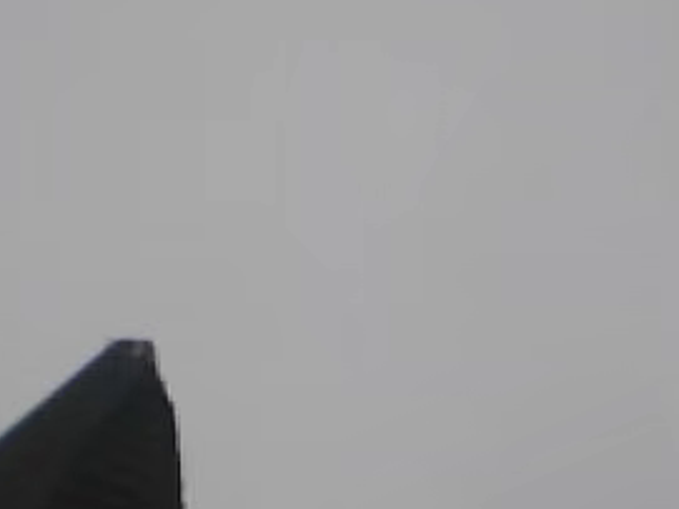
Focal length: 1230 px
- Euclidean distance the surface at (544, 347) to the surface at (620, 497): 2.9 inches.
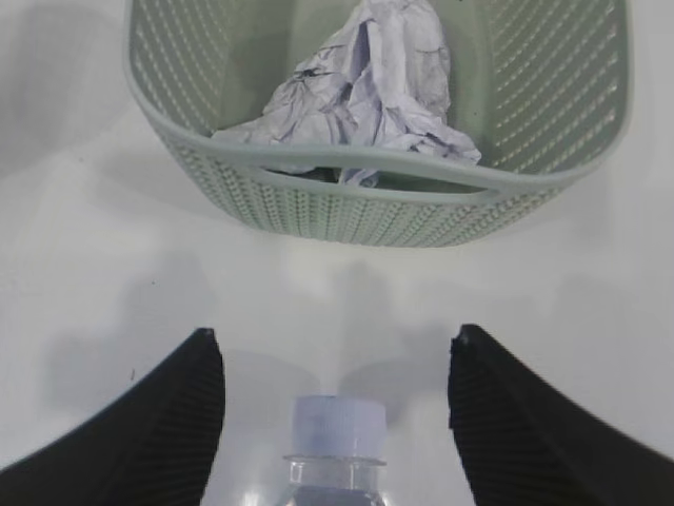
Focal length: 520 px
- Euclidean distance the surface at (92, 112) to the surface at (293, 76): 3.7 inches.
